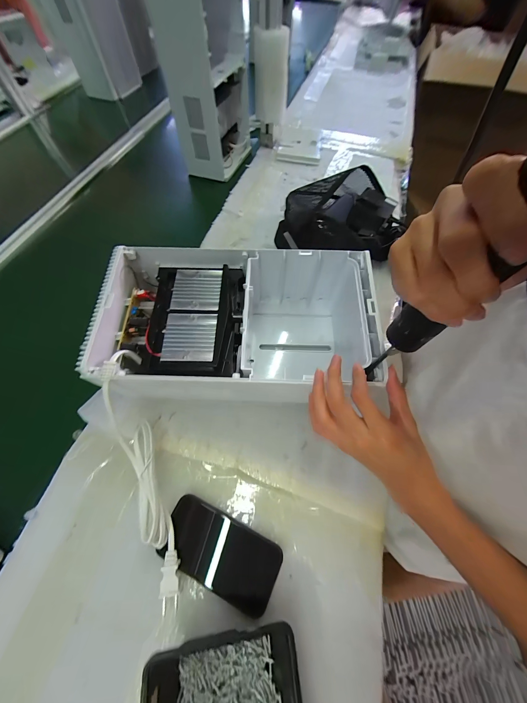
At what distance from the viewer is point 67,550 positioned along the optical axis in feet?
1.038

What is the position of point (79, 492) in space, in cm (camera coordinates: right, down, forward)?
(-25.3, 19.4, 34.8)

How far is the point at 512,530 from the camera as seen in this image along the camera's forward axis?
10.10 inches

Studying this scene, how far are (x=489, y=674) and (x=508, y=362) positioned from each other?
0.987 meters

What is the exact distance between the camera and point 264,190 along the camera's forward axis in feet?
2.332

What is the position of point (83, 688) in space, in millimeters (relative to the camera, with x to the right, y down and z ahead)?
(-192, 358, 269)

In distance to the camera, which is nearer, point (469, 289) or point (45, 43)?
point (469, 289)

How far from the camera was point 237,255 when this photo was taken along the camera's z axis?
37.3 centimetres

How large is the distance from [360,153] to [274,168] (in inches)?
13.12

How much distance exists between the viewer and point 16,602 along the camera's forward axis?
0.294m

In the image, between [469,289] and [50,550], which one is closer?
[469,289]

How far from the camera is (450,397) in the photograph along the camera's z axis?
31.0 cm

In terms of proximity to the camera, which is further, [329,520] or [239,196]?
[239,196]

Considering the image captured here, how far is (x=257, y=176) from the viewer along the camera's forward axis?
745 millimetres

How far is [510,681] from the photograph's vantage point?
2.092 ft

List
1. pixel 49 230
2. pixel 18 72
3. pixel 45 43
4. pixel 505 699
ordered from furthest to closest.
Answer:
pixel 45 43 > pixel 18 72 > pixel 505 699 > pixel 49 230

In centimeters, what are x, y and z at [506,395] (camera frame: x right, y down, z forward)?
(22.6, 4.1, 23.6)

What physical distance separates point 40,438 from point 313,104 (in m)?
1.963

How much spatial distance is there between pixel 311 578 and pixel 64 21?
5.629 ft

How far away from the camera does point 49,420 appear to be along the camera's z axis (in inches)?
17.69

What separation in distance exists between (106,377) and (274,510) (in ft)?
0.900

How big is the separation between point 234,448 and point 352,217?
0.540m

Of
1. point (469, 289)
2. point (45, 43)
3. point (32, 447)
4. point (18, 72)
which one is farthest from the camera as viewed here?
point (45, 43)
